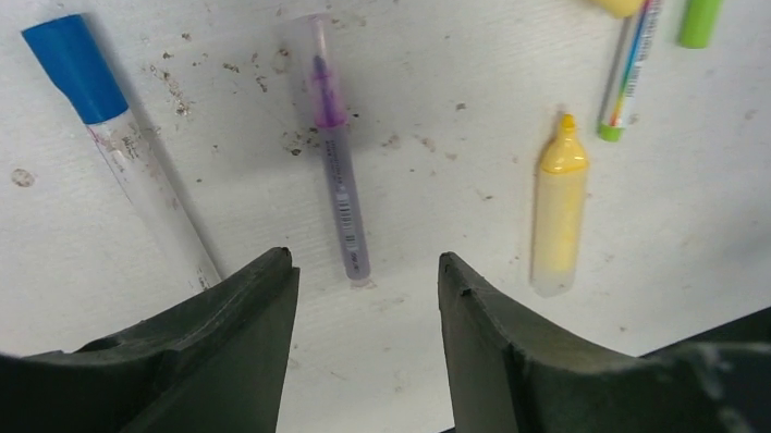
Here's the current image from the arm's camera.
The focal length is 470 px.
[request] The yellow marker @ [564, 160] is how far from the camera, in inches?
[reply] 8.4 in
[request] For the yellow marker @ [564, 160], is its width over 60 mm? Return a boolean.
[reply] False
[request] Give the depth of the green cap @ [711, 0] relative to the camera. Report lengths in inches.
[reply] 7.8 in
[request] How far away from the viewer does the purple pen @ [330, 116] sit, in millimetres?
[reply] 175 mm
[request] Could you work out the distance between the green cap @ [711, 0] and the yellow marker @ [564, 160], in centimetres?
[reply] 8.9 cm
